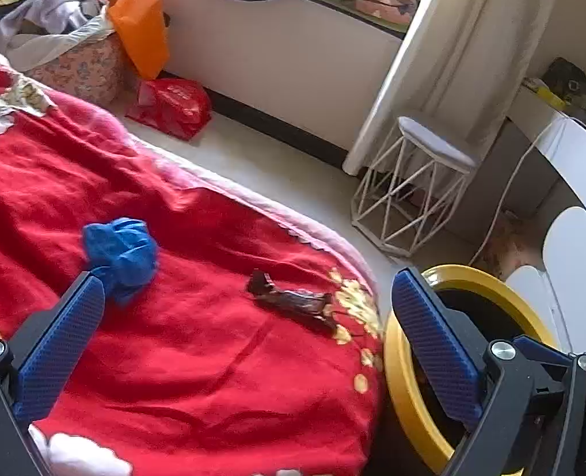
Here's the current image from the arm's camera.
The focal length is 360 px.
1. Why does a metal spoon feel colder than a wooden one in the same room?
Metal conducts heat away from your hand faster than wood does, so it feels colder even at the same temperature.
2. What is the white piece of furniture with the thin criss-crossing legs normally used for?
It looks like a stool or small side table, normally used for sitting on or putting things on.
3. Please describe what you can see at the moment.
I see a crumpled blue item and a dark brown wrapper on a red cloth with gold patterns, with a yellow-rimmed bin on the right, a white wire-legged stool behind it, and my gripper's fingers at the sides.
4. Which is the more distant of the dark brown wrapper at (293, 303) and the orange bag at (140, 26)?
I think the orange bag.
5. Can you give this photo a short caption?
Crumpled wrappers on red fabric
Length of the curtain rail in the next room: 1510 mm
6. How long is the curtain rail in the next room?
1510 mm
